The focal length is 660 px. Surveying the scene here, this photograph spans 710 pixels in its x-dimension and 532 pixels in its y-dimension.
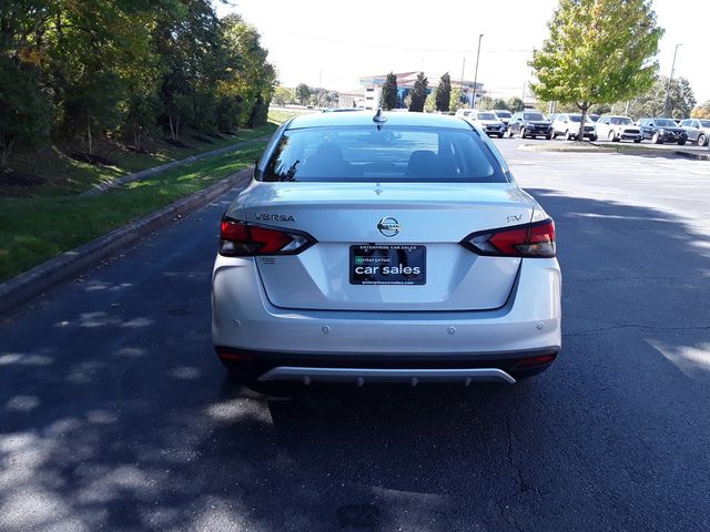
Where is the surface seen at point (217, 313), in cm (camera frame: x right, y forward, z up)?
(-73, 349, -25)

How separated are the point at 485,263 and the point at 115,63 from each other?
15735mm

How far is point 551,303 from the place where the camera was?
339cm

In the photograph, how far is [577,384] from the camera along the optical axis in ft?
14.3

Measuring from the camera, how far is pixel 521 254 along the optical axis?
3352 millimetres

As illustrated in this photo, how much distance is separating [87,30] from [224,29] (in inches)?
662

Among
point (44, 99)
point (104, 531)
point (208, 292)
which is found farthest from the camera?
point (44, 99)

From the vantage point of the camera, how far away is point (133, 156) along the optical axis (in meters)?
20.2

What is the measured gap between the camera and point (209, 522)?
2852mm

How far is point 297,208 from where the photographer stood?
3.32 meters

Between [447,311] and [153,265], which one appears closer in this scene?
[447,311]

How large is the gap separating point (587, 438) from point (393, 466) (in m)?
1.14

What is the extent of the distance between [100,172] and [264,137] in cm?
2053

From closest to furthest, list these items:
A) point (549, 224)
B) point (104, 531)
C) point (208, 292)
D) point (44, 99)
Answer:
1. point (104, 531)
2. point (549, 224)
3. point (208, 292)
4. point (44, 99)

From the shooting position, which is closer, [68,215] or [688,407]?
[688,407]

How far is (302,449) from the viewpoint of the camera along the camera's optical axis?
349 cm

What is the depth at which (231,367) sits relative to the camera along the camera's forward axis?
3.51 m

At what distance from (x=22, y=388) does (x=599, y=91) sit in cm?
3353

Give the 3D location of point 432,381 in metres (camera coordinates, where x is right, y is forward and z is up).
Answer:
(0.39, 3.29, -0.58)

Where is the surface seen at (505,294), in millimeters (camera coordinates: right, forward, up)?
(763, 3324, -143)

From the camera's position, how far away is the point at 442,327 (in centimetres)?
320

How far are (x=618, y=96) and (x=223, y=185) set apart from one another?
1022 inches
